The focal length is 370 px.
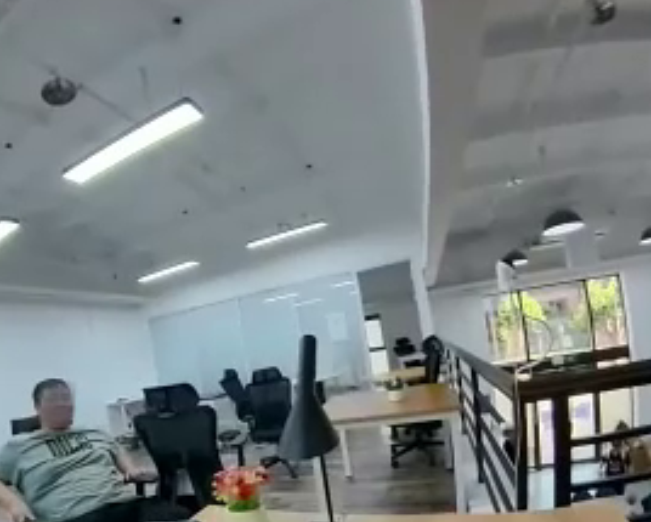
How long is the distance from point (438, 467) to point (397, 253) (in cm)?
354.3

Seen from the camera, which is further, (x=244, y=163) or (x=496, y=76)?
(x=244, y=163)

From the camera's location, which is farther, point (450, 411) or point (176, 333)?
point (176, 333)

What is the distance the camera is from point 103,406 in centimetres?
512.1

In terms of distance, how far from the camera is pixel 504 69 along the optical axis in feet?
11.437

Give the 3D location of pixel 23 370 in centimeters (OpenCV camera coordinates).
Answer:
(-449.6, 143.3, 415.8)

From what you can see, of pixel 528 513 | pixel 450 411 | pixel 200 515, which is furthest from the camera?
pixel 450 411

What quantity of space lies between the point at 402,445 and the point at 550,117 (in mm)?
4120

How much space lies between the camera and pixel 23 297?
464.6 cm

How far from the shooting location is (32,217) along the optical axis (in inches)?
164.09

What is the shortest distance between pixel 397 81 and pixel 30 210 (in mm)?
4645

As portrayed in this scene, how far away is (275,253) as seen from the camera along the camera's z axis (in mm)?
6249

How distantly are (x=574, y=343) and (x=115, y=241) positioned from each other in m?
7.956

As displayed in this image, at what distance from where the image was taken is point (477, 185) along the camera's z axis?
5.795 meters

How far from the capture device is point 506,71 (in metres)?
3.517

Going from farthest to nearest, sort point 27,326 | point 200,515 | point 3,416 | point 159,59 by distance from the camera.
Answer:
point 27,326, point 3,416, point 159,59, point 200,515

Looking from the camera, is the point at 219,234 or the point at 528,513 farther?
the point at 219,234

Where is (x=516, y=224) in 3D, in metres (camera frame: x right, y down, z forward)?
(3.575, -0.779, 6.869)

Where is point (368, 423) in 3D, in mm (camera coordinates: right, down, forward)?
(292, 1000, 2152)

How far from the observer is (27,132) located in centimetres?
284.7

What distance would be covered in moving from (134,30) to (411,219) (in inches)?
180.32

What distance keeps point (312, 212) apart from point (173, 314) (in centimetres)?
310.0

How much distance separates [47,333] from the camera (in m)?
4.771
